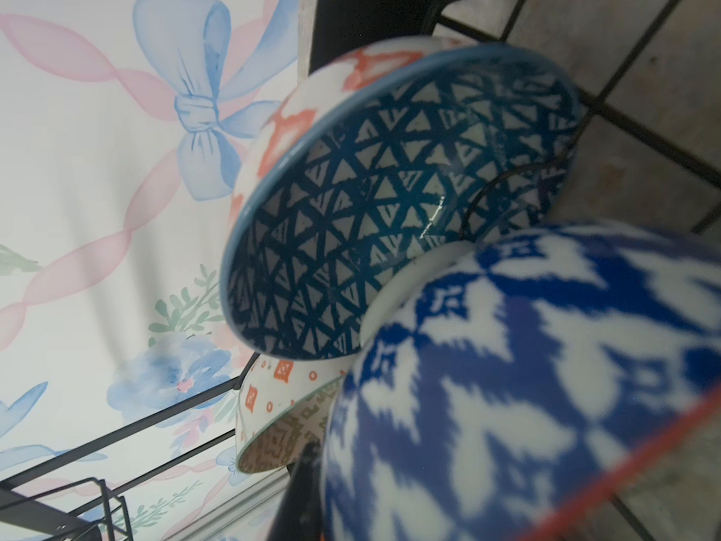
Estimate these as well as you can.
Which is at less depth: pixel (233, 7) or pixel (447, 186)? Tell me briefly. Pixel (447, 186), it seems.
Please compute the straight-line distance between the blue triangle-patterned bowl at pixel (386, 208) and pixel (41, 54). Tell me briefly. Estimated: 9.0 inches.
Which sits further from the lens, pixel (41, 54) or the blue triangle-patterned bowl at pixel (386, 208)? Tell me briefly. Pixel (41, 54) is more distant.
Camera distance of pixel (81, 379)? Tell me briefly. 13.3 inches or so.
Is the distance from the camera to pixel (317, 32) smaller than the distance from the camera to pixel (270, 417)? yes
